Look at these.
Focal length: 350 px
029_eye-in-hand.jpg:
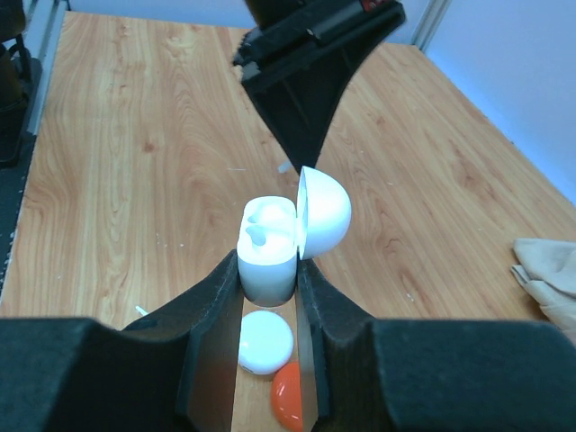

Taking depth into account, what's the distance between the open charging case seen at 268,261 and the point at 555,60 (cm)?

67.6 cm

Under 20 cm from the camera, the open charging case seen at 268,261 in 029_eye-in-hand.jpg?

yes

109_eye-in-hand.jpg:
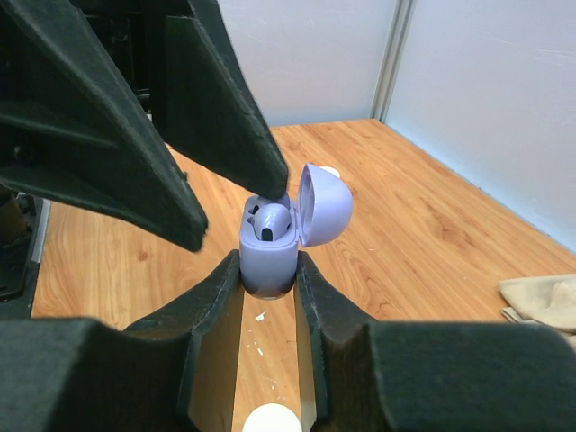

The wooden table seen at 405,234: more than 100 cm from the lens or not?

no

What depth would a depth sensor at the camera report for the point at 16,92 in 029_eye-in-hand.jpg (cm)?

38.0 cm

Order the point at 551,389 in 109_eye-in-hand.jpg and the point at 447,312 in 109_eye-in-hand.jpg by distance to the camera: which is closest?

the point at 551,389 in 109_eye-in-hand.jpg

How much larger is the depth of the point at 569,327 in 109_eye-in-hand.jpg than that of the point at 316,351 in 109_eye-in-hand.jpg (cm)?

27.9 cm

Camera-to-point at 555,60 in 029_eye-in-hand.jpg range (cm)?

55.7 cm

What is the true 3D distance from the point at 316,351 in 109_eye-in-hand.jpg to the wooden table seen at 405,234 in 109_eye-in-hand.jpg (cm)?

48.8 cm

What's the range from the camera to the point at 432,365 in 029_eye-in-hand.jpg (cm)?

3.2 cm

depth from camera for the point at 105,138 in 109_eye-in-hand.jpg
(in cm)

9.6 cm

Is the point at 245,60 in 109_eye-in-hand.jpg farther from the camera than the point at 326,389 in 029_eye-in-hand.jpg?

yes

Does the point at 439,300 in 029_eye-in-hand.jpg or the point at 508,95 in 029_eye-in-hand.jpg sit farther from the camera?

the point at 508,95 in 029_eye-in-hand.jpg

